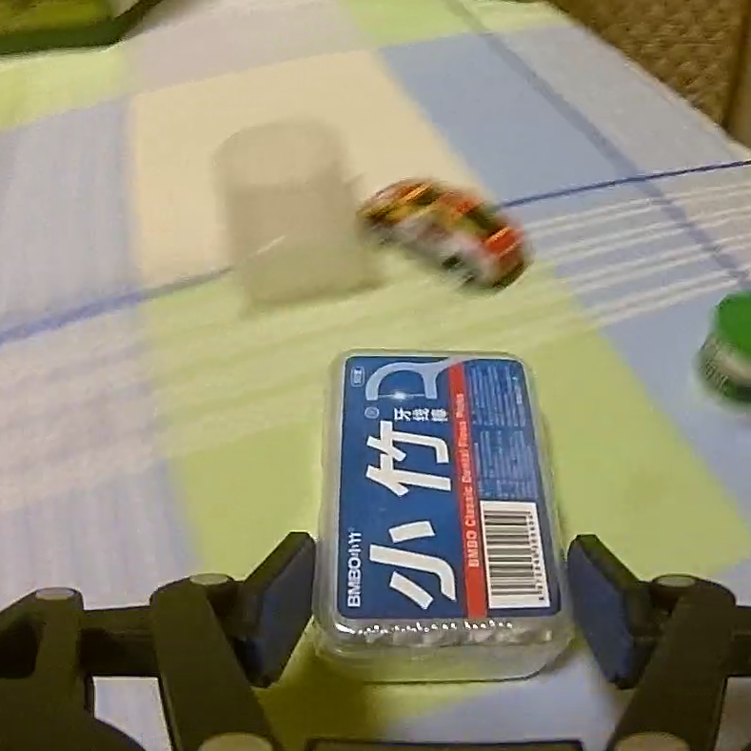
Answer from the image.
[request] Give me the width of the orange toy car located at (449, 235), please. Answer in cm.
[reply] The orange toy car located at (449, 235) measures 3.1 centimetres across.
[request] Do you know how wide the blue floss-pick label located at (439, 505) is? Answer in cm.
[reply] Measured across, the blue floss-pick label located at (439, 505) comes to 4.4 centimetres.
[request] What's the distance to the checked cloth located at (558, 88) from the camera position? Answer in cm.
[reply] The checked cloth located at (558, 88) has a depth from the camera of 37.3 centimetres.
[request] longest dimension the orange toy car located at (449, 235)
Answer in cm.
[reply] In the real world, the longest dimension of the orange toy car located at (449, 235) is about 6.4 centimetres.
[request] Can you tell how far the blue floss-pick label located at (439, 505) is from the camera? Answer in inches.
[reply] The blue floss-pick label located at (439, 505) appears at a camera distance of 5.8 inches.
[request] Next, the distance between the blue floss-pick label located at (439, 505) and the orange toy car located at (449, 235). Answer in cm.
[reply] In the real scene, the blue floss-pick label located at (439, 505) and the orange toy car located at (449, 235) are separated by 13.0 centimetres, point to point.
